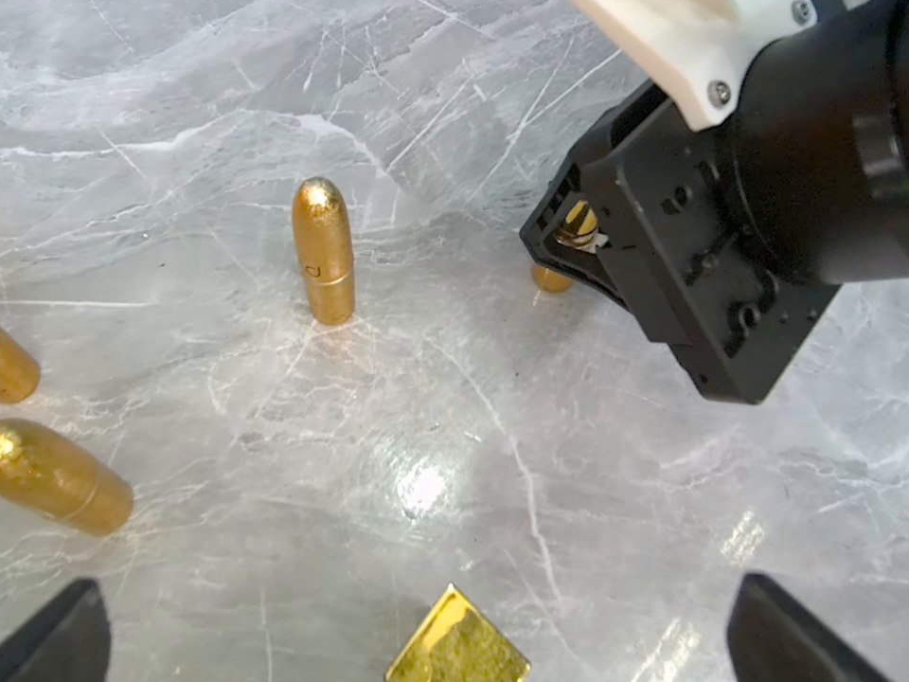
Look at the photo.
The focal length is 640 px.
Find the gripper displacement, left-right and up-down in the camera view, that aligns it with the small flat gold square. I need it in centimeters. You'd go 0.7 cm right and 4.6 cm down.
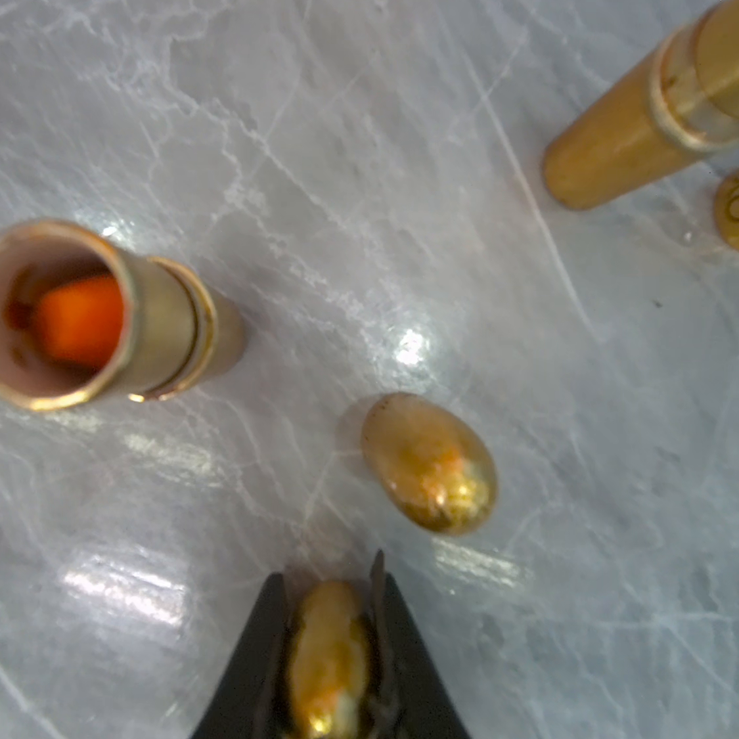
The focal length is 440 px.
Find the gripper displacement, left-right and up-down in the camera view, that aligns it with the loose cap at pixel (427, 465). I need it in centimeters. You'd go 1.4 cm right and 4.4 cm up.
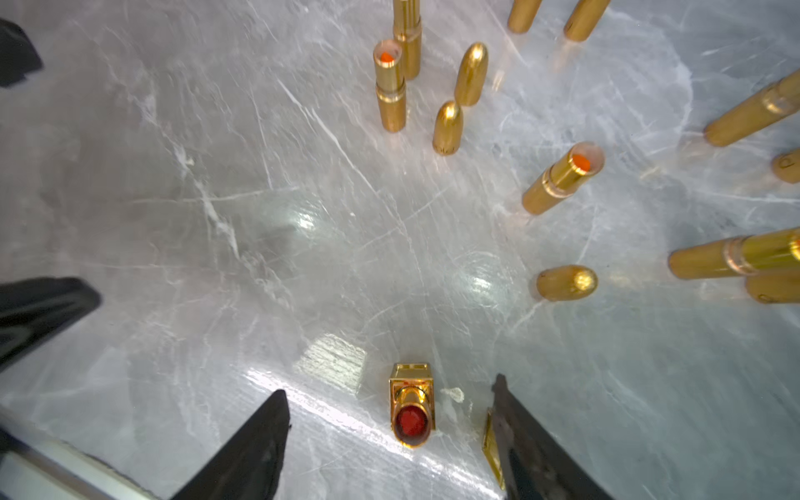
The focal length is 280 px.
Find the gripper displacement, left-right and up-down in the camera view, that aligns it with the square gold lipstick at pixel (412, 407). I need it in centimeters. You'd go 0.8 cm right and 2.1 cm down.
